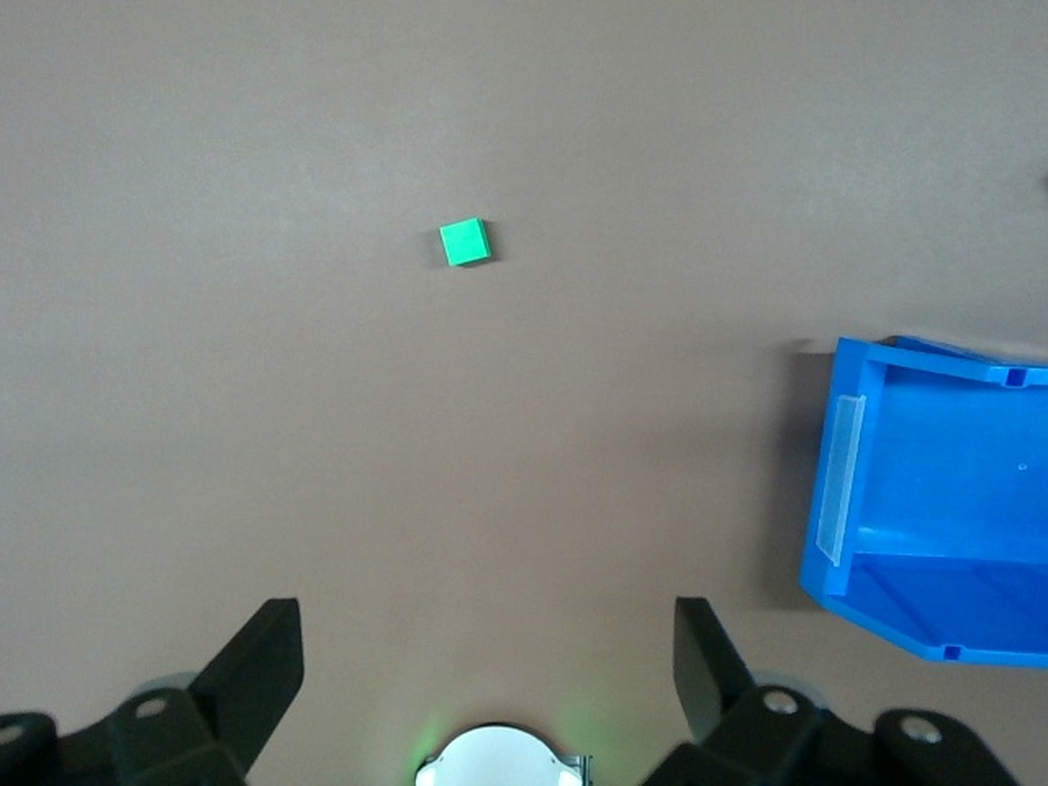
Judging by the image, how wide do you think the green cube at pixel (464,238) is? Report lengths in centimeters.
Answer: 3.8
